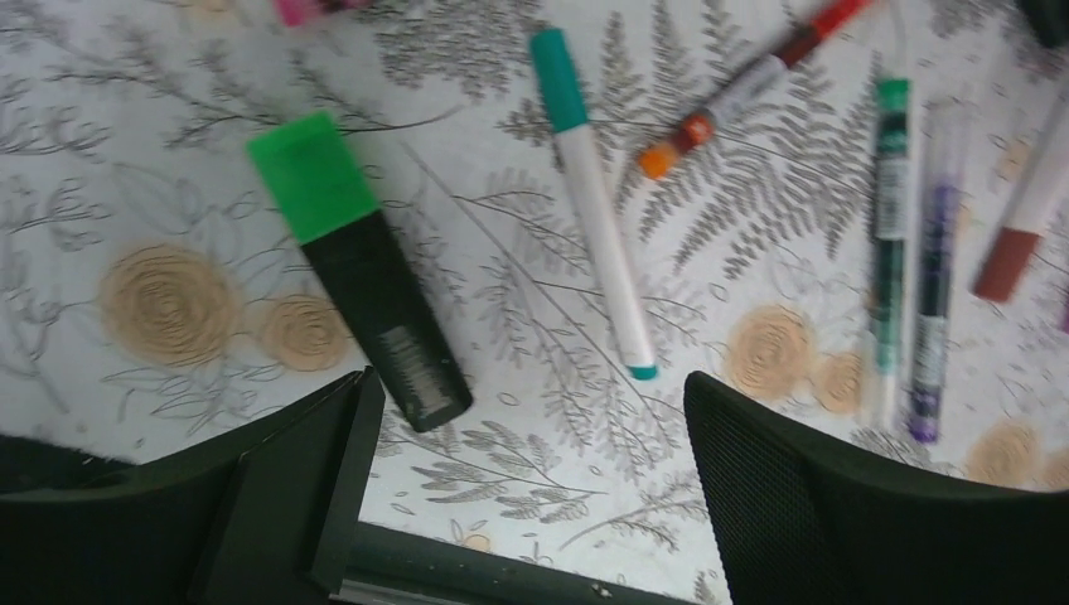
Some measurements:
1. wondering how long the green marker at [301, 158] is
10 cm end to end.
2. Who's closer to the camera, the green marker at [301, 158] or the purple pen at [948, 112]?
Looks like the green marker.
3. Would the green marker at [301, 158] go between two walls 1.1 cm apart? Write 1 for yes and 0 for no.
0
